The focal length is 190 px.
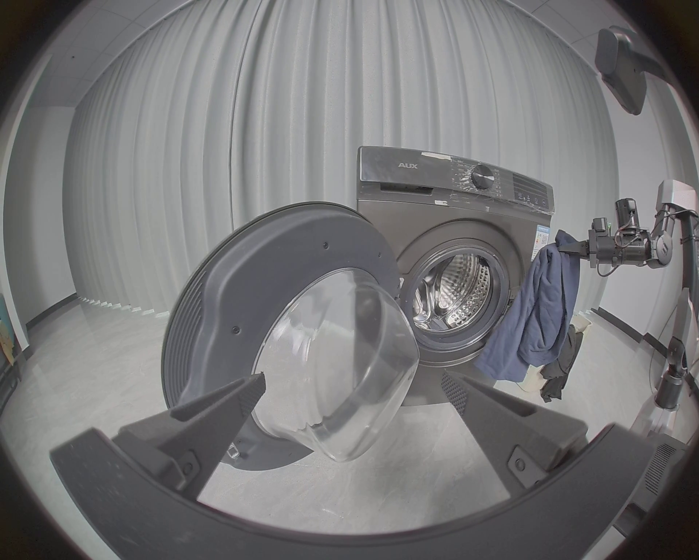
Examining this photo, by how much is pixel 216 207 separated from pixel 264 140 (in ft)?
1.414

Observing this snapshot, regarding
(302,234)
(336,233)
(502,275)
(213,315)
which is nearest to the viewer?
(213,315)

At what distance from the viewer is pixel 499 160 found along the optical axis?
813 mm

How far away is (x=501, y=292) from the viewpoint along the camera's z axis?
46.4 centimetres

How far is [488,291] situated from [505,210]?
258mm

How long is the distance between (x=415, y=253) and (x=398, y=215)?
104 mm

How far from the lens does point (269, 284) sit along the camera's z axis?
167 mm

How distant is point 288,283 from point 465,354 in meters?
0.621

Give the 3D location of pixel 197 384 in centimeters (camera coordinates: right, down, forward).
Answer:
(-13.4, 9.3, 12.6)

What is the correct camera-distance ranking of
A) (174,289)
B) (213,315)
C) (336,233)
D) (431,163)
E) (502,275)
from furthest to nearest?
(174,289) → (502,275) → (431,163) → (336,233) → (213,315)

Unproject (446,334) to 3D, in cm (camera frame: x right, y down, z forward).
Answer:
(33.1, 18.6, 58.0)

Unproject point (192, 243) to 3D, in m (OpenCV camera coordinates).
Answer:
(-0.922, -0.215, 0.910)

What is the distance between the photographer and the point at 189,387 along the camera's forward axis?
12.5 centimetres

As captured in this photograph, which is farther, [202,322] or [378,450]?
[378,450]

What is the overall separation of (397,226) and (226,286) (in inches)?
14.80

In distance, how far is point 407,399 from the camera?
0.616m

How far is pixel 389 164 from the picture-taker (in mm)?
368

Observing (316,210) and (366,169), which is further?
(366,169)

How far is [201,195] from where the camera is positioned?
0.820 m

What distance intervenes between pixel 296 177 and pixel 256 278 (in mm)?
865

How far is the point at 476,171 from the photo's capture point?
0.349 meters

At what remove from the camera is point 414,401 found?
617 mm

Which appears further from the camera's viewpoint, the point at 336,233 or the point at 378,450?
the point at 378,450
